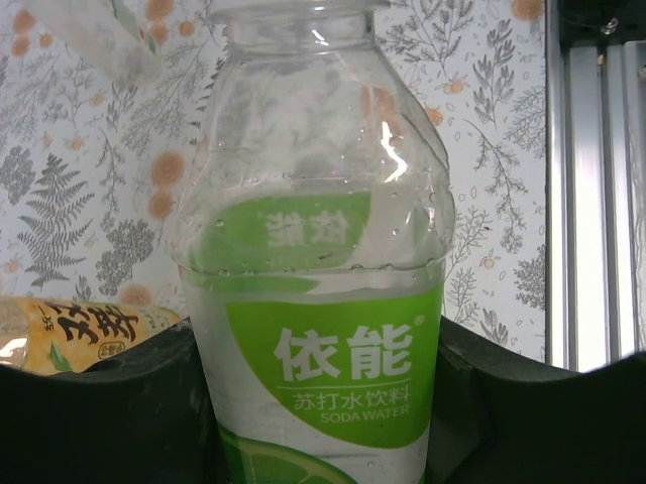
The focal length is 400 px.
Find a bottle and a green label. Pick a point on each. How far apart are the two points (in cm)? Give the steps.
Bottle: at (317, 217), depth ~ 6.7 cm
Green label: at (348, 367), depth ~ 7.2 cm
Gap in the image plane ~ 2.8 cm
Depth gap = 7.2 - 6.7 = 0.5 cm
Distance = sqrt(gap in the image plane**2 + depth gap**2) = sqrt(2.8**2 + 0.5**2) = 2.8 cm
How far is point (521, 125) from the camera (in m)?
0.354
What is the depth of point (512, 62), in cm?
36.8
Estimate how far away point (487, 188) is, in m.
0.349
